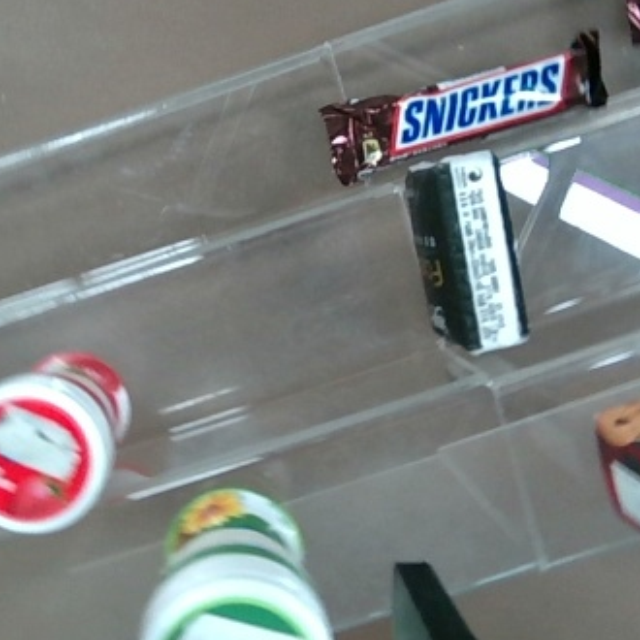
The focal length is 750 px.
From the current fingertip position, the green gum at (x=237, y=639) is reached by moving 1.3 cm to the right, 4.0 cm down and 4.2 cm forward.
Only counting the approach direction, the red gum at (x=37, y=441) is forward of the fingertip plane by 10.6 cm.
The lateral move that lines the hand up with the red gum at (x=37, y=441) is 5.7 cm to the left.
